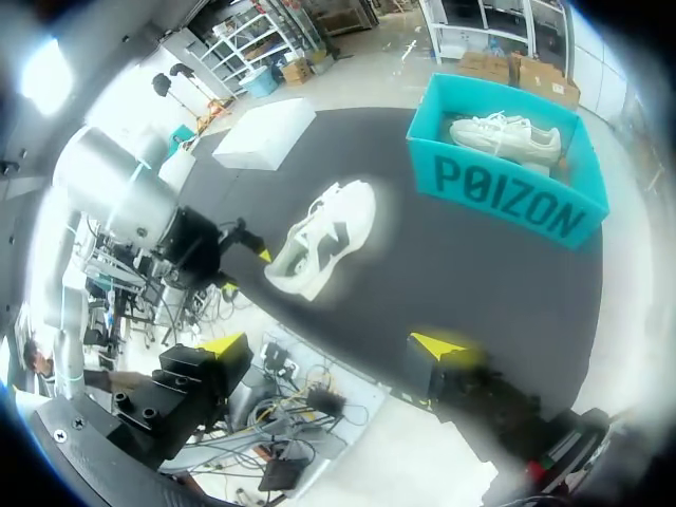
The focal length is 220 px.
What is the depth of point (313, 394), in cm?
100.2
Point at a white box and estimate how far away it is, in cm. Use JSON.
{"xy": [261, 139], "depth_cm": 63.2}
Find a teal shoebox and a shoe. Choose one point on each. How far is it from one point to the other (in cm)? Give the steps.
Teal shoebox: at (451, 94), depth ≈ 39.5 cm
Shoe: at (334, 229), depth ≈ 43.1 cm
Difference across the image ≈ 47.1 cm
Depth difference = 43.1 − 39.5 = 3.6 cm
Distance = √(difference across the image² + depth difference²) = √(47.1² + 3.6²) = 47.2 cm
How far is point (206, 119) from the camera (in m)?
3.743
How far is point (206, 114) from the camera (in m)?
3.675
